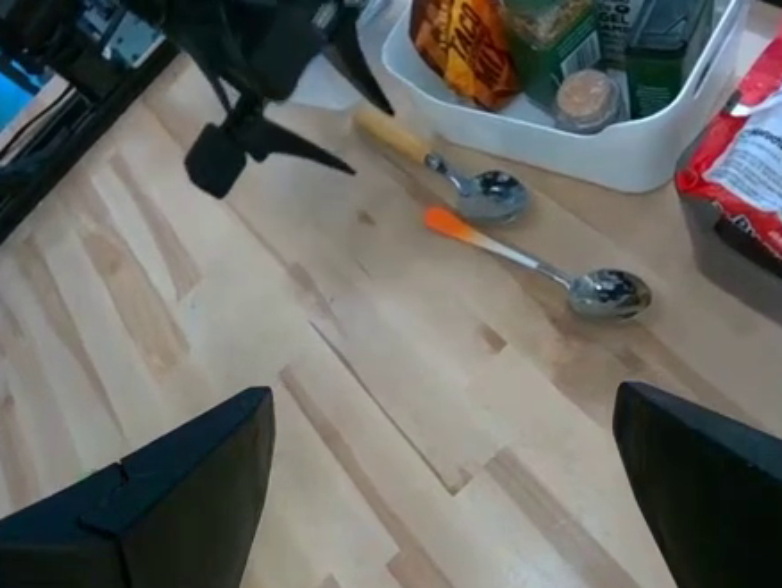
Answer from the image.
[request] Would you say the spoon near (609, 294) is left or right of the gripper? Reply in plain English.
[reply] Aligning the TCP with the spoon near (609, 294) requires a shift to the right.
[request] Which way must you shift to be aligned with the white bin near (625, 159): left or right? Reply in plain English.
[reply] Horizontally, the white bin near (625, 159) is offset from the gripper to the right.
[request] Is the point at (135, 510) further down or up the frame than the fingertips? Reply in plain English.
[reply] In the frame, the point at (135, 510) appears further down.
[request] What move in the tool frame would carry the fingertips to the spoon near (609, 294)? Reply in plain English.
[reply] The TCP reaches the spoon near (609, 294) after a tool-frame translation of 10.3 cm right, 4.5 cm down and 21.1 cm forward.
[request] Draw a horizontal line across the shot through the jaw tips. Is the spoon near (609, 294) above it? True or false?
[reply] True.
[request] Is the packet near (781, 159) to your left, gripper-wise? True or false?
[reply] False
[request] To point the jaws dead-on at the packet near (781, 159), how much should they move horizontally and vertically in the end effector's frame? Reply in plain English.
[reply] The in-plane displacement from the gripper axis to the packet near (781, 159) amounts to 15.2 cm right and 3.2 cm up.
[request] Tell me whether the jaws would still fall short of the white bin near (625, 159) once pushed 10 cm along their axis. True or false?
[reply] True
